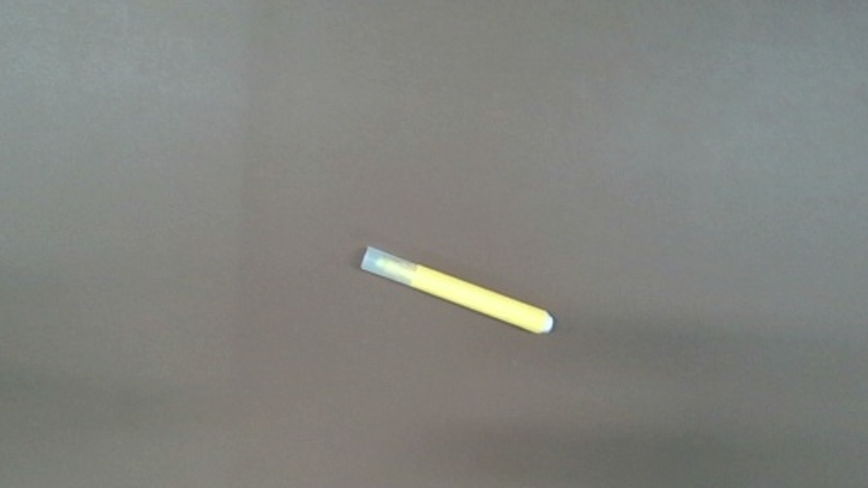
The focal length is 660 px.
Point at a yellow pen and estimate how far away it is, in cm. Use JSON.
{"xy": [427, 280], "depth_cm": 43.8}
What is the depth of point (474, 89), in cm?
41.1
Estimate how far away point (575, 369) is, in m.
0.453
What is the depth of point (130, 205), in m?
0.436
